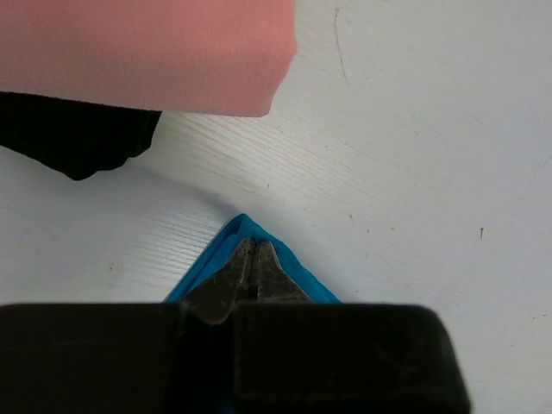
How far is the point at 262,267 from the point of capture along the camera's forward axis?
10.8 centimetres

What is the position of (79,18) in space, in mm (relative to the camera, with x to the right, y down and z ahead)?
(-50, -50, 88)

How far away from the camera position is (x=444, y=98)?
223 mm

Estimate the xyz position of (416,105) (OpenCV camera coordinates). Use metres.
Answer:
(0.095, -0.068, 0.217)

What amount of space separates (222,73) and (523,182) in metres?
0.28

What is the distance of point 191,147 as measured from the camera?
0.592 feet

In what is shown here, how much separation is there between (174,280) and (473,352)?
28.9 centimetres

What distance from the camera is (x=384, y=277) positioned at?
25.1 cm

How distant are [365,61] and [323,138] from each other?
0.05 metres

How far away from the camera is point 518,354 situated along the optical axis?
1.119 ft

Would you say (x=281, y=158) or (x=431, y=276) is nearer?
(x=281, y=158)

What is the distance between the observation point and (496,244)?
0.28 metres

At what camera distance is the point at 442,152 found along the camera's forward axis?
0.772ft

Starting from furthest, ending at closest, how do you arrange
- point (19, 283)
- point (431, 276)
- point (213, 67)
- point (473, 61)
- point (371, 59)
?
point (431, 276)
point (473, 61)
point (371, 59)
point (19, 283)
point (213, 67)

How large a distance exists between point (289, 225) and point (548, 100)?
22.3cm

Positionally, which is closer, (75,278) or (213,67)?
(213,67)

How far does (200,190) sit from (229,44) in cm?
10.0

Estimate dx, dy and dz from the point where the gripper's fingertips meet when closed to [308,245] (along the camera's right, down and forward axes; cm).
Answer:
(3.1, 0.6, 7.3)

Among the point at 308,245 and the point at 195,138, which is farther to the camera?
the point at 308,245

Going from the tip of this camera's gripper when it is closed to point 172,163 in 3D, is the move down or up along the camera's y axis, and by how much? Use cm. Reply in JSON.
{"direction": "up", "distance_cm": 4.2}

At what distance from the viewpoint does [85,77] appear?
99mm

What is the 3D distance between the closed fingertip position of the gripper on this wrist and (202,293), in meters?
0.06

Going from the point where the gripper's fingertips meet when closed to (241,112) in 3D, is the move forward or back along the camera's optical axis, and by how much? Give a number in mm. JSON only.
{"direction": "back", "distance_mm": 27}

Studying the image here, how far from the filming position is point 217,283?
3.74 inches

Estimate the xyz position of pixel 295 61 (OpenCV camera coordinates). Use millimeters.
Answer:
(14, -81, 185)

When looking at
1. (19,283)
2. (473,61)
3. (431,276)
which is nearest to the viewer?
(19,283)

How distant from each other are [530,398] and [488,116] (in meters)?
0.34
